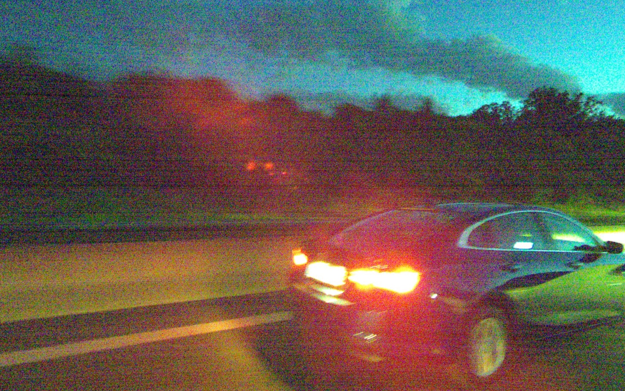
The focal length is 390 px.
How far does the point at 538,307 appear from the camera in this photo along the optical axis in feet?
11.5

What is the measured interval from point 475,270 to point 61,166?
27.3 meters

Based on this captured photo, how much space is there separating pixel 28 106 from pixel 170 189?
39.4ft

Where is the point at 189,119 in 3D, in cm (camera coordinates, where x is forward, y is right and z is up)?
(3562, -1125, 664)

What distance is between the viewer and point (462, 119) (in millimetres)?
66274

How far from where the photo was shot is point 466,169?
177ft

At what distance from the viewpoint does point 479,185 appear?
4792 cm

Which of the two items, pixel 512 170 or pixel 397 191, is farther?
pixel 512 170

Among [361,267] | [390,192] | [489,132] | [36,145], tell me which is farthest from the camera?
[489,132]

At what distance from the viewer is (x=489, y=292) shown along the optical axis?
10.4 feet

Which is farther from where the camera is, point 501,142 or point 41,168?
point 501,142

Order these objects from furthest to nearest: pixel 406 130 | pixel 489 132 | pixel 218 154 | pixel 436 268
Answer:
pixel 489 132
pixel 406 130
pixel 218 154
pixel 436 268

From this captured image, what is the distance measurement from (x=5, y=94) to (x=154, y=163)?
41.3 ft

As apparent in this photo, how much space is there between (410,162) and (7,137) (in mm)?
40157

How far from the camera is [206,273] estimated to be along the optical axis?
2.09m

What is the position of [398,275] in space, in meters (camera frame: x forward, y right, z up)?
(2.74, 0.61, -0.53)

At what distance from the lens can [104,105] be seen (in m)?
35.6

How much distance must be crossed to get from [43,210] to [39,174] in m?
2.54

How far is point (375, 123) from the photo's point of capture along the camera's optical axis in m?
53.8

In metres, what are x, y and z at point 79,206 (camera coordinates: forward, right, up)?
(23.83, -14.36, -0.66)

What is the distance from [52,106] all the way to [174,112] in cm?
935

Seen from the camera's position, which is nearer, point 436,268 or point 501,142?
point 436,268

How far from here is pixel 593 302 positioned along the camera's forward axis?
5.78 metres
